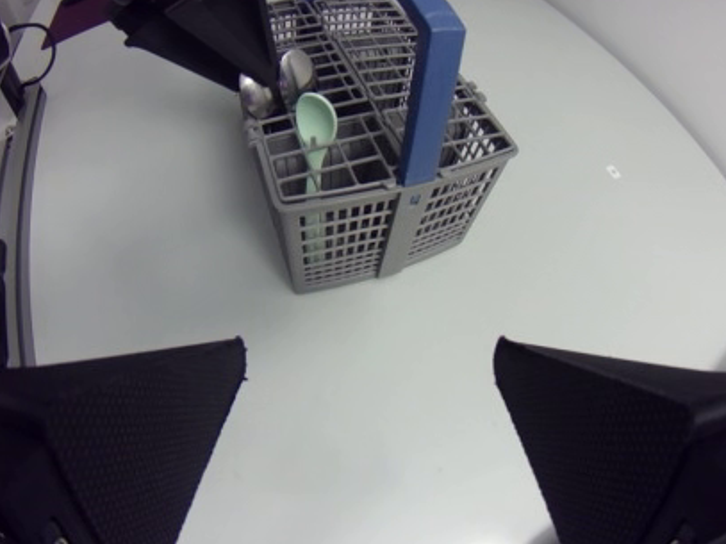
In this photo, of the point at 389,143 and the point at 521,279, the more distant one is the point at 521,279.
The range from the camera to the point at 537,209 is 36.0 cm.
Measured in 3D, the distance from the point at 537,209 to the point at 389,143 is 20.8 cm.
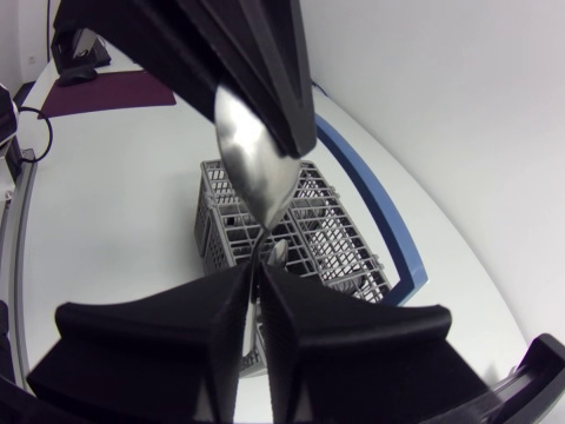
In this photo, of the point at 337,214 and the point at 139,191, the more distant one is the point at 139,191.
The range from the camera to the point at 400,87 is 68.0 cm.
Measured in 3D, the distance from the point at 350,140 to the point at 139,191 is 56.7 cm.
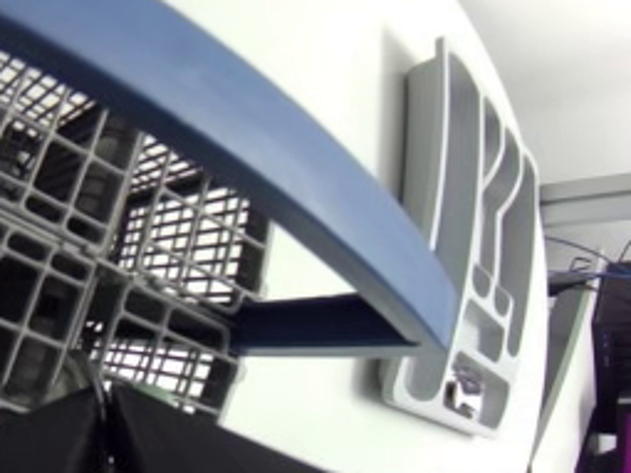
In this photo, of the point at 53,333 and the point at 501,182, the more distant one is the point at 501,182.
The range from the camera to the point at 550,117 is 108.7 cm.
Measured in 3D, the distance from the point at 100,293 to the point at 515,370 is 60.7 cm.
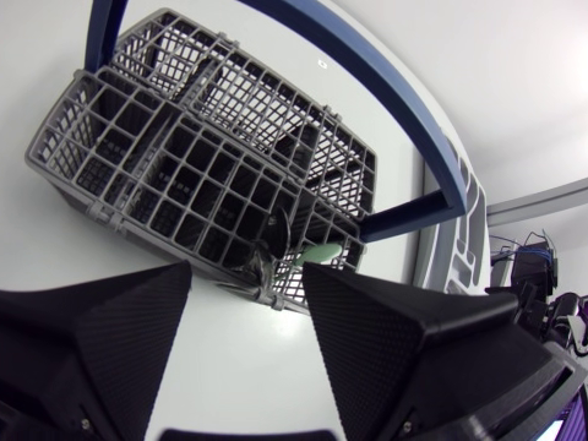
In this photo, of the point at 158,409 and the point at 228,263, the more distant one is the point at 158,409.
The range from the camera to the point at 287,401 is 28.1 cm.
Measured in 3D, the distance from the point at 147,99 to the point at 320,11 is 11.1 cm.
